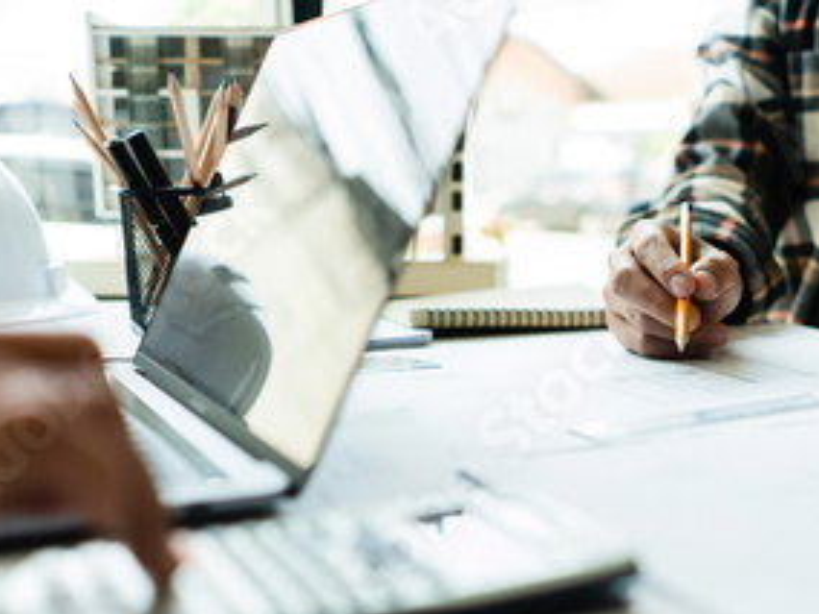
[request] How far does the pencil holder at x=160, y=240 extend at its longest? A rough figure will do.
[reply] 4 inches
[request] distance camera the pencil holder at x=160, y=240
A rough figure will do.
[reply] 32 inches
